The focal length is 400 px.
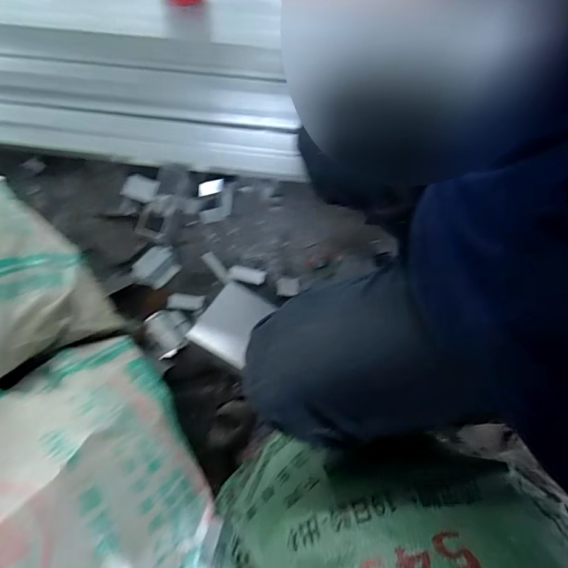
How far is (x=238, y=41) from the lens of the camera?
0.686 metres

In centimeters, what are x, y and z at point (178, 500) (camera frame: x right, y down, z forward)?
(-14.8, 30.5, 56.3)

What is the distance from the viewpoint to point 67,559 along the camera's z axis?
1.419ft

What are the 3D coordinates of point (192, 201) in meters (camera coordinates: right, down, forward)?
(-0.203, -0.182, 0.896)

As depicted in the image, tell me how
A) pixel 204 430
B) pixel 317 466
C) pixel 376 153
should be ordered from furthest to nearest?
pixel 204 430 > pixel 376 153 > pixel 317 466

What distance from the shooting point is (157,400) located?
673mm

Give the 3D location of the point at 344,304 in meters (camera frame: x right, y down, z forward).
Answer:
(0.069, 0.023, 0.456)

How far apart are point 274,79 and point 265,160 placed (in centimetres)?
14.8

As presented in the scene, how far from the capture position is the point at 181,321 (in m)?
0.861

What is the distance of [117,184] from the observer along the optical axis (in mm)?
905

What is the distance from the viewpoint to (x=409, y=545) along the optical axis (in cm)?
39.9

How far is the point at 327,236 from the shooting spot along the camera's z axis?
0.902 meters

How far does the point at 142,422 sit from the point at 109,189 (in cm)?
55.5

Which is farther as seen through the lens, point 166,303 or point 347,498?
point 166,303

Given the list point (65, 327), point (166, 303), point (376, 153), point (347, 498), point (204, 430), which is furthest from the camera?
point (166, 303)

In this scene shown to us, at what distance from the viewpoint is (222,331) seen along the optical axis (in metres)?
0.766

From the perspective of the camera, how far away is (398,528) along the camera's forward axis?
41.8cm

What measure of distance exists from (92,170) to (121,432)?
63.5cm

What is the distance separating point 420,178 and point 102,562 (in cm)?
62.4

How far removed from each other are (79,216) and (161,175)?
0.691ft

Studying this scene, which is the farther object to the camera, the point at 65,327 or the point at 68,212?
the point at 68,212

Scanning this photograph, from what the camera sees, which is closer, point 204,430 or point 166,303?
point 204,430

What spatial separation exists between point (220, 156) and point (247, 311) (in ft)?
1.054
